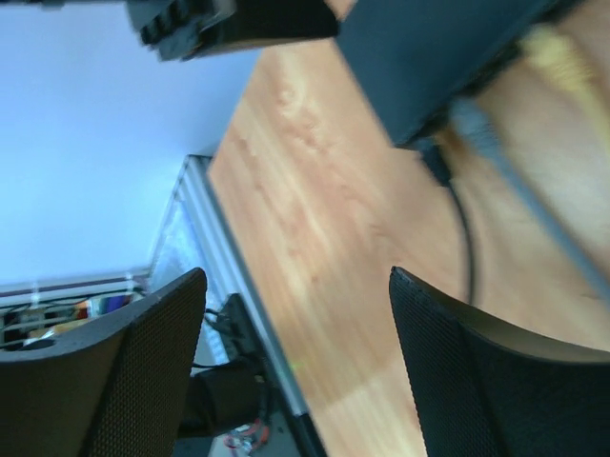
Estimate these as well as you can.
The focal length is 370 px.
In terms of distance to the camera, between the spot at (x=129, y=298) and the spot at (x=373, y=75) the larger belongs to the spot at (x=129, y=298).
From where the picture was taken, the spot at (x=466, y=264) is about twenty-one centimetres away.
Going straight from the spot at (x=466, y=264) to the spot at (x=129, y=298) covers seventy-five centimetres.
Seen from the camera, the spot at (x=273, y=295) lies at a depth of thirty-seven centimetres.
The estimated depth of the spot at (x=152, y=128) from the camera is forty-five centimetres.
